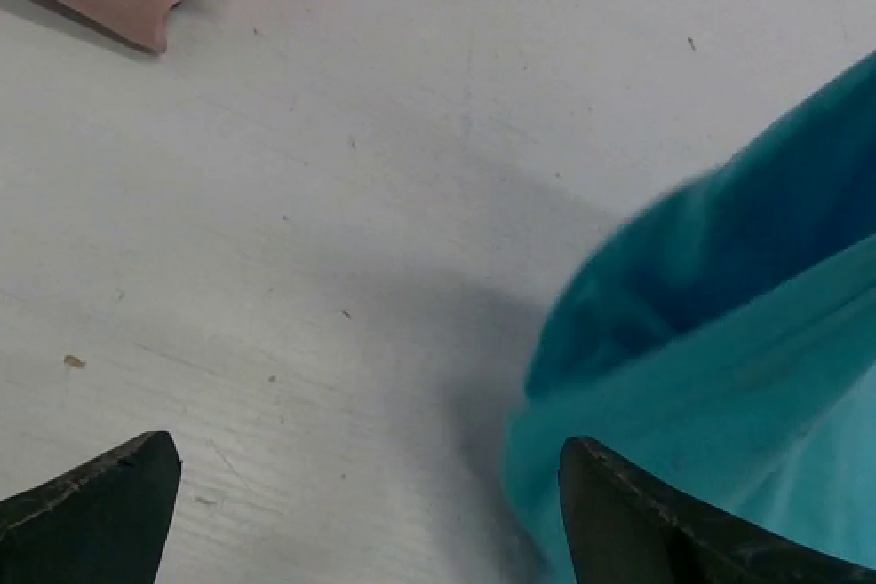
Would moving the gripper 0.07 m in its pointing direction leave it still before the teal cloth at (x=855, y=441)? yes
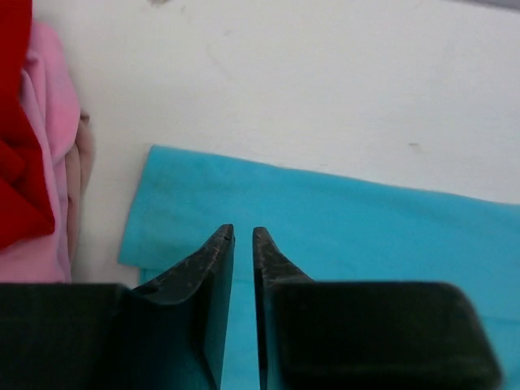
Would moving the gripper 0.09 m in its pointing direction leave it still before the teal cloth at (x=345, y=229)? no
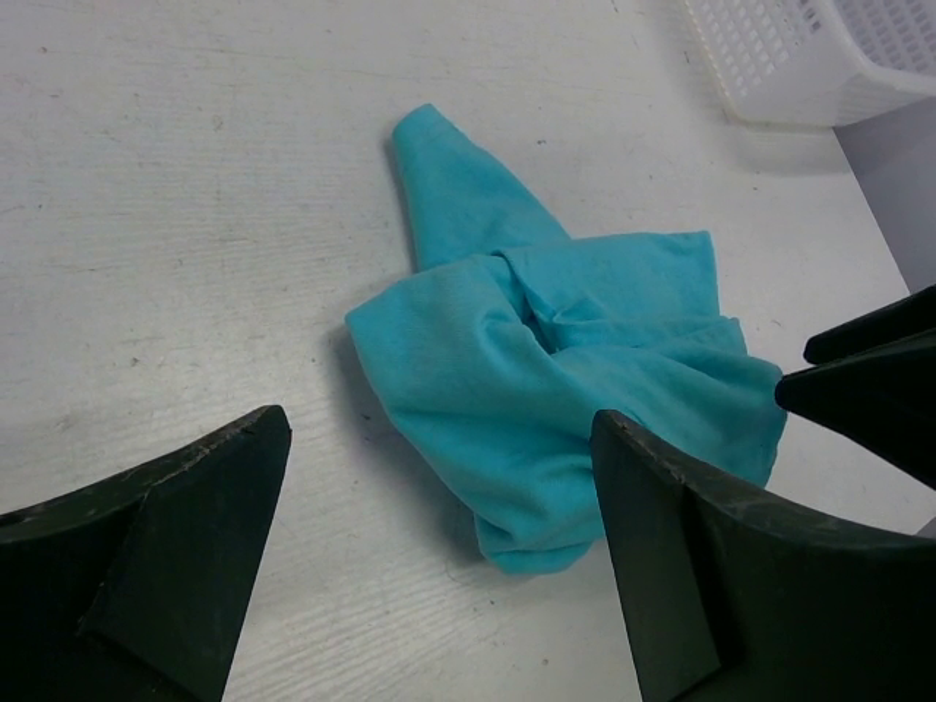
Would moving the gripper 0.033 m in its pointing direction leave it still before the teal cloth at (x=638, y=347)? yes
